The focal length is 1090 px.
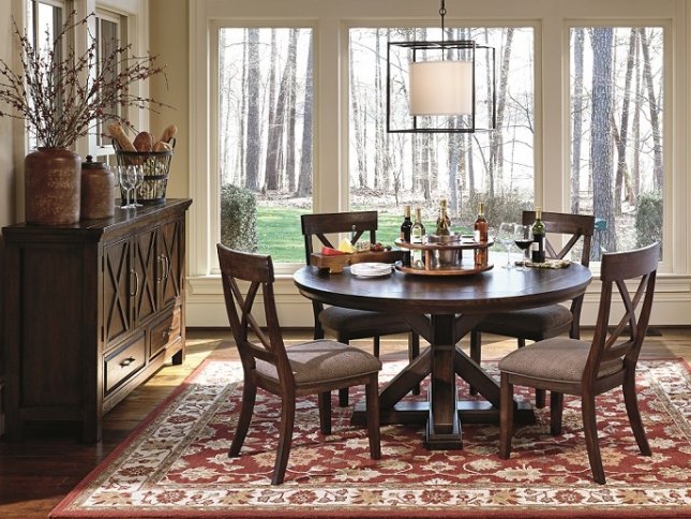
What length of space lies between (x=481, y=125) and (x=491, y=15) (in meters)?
0.70

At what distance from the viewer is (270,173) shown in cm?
718

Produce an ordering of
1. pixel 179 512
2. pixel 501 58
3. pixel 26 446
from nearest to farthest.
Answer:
pixel 179 512, pixel 26 446, pixel 501 58

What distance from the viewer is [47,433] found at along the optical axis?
15.4 ft

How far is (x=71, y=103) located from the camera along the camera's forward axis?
4.75 meters

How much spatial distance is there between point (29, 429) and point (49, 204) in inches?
39.2

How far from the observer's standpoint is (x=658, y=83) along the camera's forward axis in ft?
23.2

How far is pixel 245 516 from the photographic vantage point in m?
3.67

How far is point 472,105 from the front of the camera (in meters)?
4.88

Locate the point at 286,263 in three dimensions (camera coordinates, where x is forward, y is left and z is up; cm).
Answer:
(723, 39, -2)

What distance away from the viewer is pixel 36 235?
4.48 metres

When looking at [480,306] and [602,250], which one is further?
[602,250]

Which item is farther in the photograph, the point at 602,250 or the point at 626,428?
the point at 602,250

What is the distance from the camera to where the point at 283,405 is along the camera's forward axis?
13.3ft

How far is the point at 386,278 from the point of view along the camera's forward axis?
4562mm

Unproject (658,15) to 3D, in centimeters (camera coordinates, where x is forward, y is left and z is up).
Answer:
(694, -199, 155)

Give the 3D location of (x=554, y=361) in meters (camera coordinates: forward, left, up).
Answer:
(4.14, -0.79, -0.39)

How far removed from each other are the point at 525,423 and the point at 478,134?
283cm

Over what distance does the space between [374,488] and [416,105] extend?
5.59 feet

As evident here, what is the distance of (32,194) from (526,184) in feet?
11.8

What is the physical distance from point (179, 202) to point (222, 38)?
1553 mm

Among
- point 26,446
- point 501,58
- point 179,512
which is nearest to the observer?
point 179,512

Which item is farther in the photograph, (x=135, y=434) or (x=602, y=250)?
(x=602, y=250)
